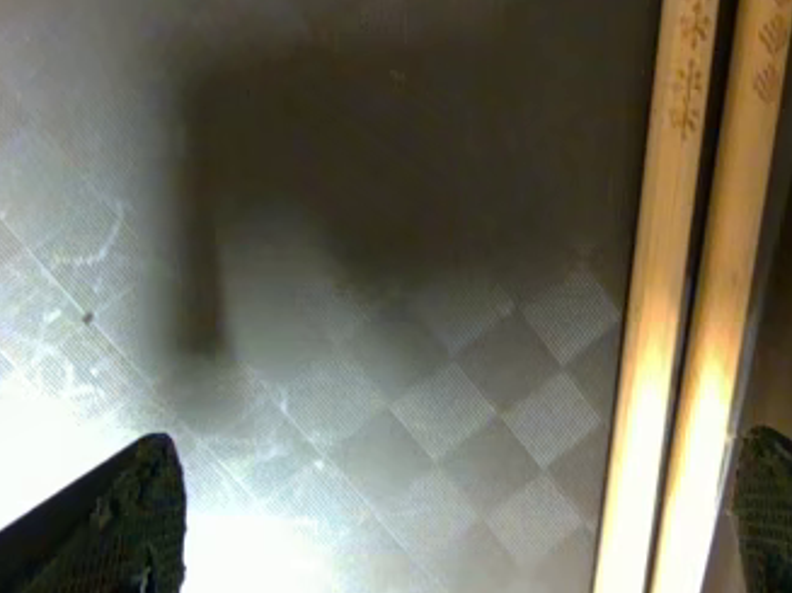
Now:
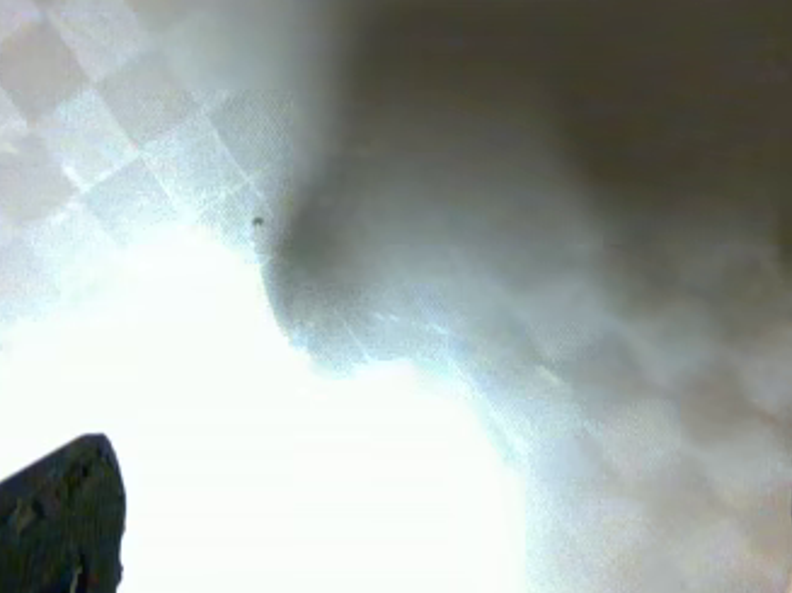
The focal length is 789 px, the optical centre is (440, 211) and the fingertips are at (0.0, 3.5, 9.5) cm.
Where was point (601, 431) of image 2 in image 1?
[390, 518]
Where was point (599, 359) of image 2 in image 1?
[372, 441]
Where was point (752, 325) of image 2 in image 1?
[514, 384]
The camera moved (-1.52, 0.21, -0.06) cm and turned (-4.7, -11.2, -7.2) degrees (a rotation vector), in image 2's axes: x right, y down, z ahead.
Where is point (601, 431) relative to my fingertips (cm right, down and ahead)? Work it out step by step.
Same point in image 1: (390, 518)
Lens distortion: small
With the camera's turn undone = (390, 518) rotated by (4.7, 11.2, 7.2) degrees = (510, 447)
Disparity in x = 510 - 601 = -91 px
Pixels from centre = 510 - 440 = 70 px
Depth = (focal length * move right - pixels from centre * move ahead) / disparity = (789 * (-1.52) - 70 * (-0.06)) / (-91) = (-1199.28 - (-4.2)) / (-91) = -1195.08 / (-91) = 13.1 cm
Right of the camera = (x - centre x) * depth / focal length = (601 - 440) * 13.1 / 789 = 2.7 cm
Down from the camera = (y - centre y) * depth / focal length = (431 - 211) * 13.1 / 789 = 3.7 cm
Offset = (right, down, depth) - fingertips = (2.7, 3.7, 13.1) - (0.0, 3.5, 9.5) = (2.7, 0.2, 3.6) cm
Is that point where the fingertips would close? no
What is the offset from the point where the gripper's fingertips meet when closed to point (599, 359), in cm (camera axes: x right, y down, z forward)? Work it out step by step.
Same point in image 1: (372, 441)
Lens distortion: small
With the camera's turn undone = (372, 441) rotated by (4.7, 11.2, 7.2) degrees = (502, 372)
Disparity in x = 502 - 599 = -97 px
Pixels from centre = 502 - 440 = 62 px
Depth = (focal length * move right - pixels from centre * move ahead) / disparity = (789 * (-1.52) - 62 * (-0.06)) / (-97) = (-1199.28 - (-3.72)) / (-97) = -1195.56 / (-97) = 12.3 cm
Right of the camera = (x - centre x) * depth / focal length = (599 - 440) * 12.3 / 789 = 2.5 cm
Down from the camera = (y - centre y) * depth / focal length = (359 - 211) * 12.3 / 789 = 2.3 cm
Offset = (right, down, depth) - fingertips = (2.5, 2.3, 12.3) - (0.0, 3.5, 9.5) = (2.5, -1.2, 2.8) cm
Is that point where the fingertips would close? no
